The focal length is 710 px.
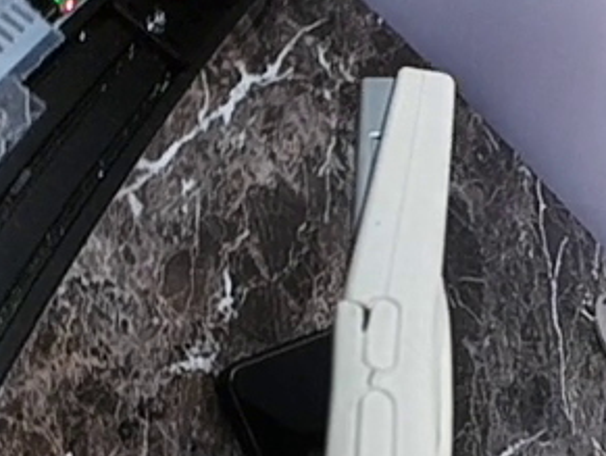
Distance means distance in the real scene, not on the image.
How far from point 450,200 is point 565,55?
0.766ft

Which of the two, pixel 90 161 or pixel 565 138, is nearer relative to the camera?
pixel 90 161

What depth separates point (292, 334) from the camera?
41.6 cm

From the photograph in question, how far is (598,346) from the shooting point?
673mm

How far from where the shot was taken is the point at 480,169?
664 millimetres

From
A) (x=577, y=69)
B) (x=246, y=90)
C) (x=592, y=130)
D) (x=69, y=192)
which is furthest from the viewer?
(x=592, y=130)

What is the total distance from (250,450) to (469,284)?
274mm

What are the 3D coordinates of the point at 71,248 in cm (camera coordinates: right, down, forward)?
(-11.6, 0.9, 34.6)

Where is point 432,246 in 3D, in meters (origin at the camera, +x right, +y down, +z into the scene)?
(0.017, 0.002, 0.094)

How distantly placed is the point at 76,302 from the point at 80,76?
0.139 metres

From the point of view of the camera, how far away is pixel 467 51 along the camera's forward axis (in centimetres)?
72.0

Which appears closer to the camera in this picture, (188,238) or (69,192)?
(69,192)

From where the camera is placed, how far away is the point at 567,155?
77.6 cm

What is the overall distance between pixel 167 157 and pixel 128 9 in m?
0.108

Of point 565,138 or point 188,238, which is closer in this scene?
point 188,238

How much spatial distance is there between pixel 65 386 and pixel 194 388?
7.1cm

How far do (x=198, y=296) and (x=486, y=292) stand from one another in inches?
11.02

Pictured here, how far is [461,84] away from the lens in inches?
29.43

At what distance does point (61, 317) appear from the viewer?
326 millimetres

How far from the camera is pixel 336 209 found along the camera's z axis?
1.627 ft

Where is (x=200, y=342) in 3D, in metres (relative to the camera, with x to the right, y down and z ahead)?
(-0.054, 0.060, 0.372)

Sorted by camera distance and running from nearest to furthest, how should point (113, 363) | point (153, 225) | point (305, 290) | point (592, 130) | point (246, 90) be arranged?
point (113, 363)
point (153, 225)
point (305, 290)
point (246, 90)
point (592, 130)

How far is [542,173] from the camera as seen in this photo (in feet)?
2.629
